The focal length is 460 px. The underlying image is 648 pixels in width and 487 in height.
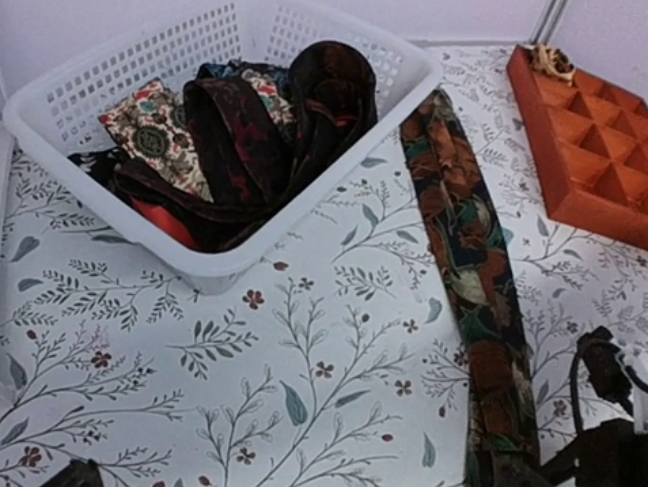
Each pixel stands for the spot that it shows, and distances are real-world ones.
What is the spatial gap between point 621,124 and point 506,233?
35.1 cm

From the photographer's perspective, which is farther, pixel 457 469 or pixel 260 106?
pixel 260 106

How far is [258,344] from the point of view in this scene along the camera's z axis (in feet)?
1.110

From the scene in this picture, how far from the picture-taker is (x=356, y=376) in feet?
1.105

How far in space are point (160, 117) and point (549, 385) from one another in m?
0.415

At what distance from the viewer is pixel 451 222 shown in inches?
16.87

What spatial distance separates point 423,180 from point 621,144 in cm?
34.6

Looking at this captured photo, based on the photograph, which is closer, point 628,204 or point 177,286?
point 177,286

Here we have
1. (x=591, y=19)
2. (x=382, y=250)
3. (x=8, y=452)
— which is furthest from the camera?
(x=591, y=19)

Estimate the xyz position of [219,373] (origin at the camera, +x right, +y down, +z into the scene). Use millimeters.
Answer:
(-75, 94, 319)

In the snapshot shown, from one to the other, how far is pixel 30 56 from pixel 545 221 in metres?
0.616

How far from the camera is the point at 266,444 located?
0.966ft

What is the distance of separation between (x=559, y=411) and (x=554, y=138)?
0.322 metres

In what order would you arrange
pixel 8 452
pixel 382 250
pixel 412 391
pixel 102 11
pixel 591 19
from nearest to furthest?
pixel 8 452
pixel 412 391
pixel 382 250
pixel 102 11
pixel 591 19

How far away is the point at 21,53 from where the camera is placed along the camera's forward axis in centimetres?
42.1

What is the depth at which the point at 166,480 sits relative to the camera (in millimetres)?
265

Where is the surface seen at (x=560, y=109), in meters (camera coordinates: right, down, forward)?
(0.318, -0.180, 0.552)

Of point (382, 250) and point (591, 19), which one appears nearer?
point (382, 250)

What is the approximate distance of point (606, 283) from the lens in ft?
1.460

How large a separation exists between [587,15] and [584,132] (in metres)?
0.361

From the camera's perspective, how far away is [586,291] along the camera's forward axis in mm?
431

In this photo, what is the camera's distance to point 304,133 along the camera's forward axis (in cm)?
38.7

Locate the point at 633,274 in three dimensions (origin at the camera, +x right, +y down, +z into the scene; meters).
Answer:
(0.365, 0.033, 0.463)
